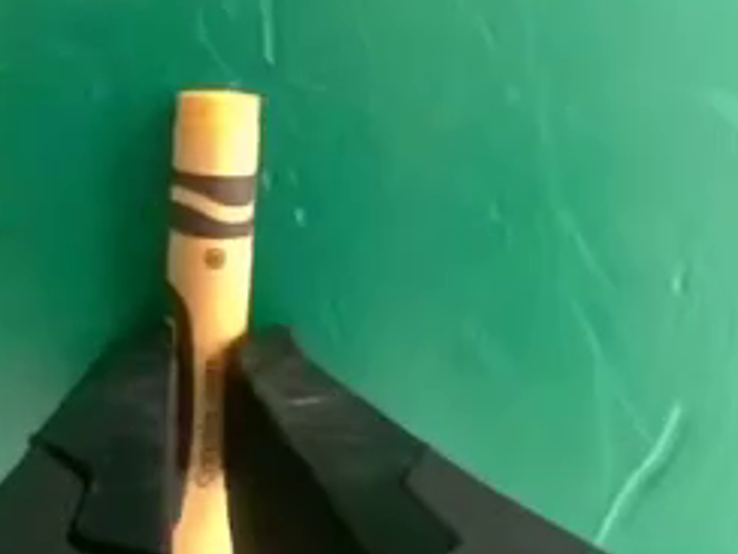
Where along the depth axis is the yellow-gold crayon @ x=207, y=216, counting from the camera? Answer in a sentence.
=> I'd estimate 3.7 inches.
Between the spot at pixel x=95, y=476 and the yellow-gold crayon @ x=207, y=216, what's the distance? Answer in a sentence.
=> They're about 1.3 inches apart.
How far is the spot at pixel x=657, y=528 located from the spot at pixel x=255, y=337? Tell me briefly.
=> 2.1 inches
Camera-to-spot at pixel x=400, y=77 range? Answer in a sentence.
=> That's 4.0 inches.
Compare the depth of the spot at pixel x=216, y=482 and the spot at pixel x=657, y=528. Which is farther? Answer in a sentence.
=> I think the spot at pixel x=657, y=528.
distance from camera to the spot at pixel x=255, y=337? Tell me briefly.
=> Somewhere near 4.0 inches.
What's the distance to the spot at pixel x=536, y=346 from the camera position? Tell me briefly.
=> Looks like 4.5 inches.
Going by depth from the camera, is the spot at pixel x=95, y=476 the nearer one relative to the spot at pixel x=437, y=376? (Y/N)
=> Y
